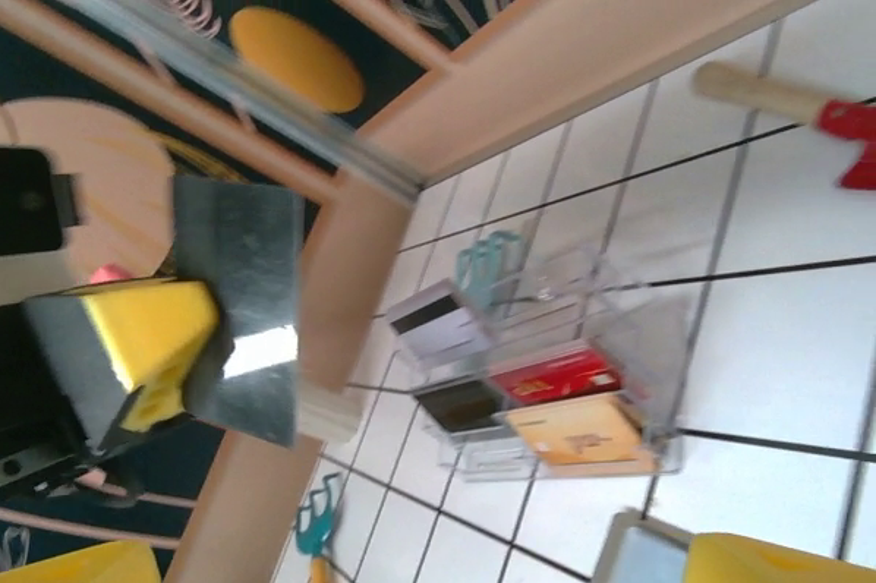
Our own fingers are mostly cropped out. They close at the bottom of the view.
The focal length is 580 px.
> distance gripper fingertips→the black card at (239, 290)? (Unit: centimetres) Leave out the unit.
12.1
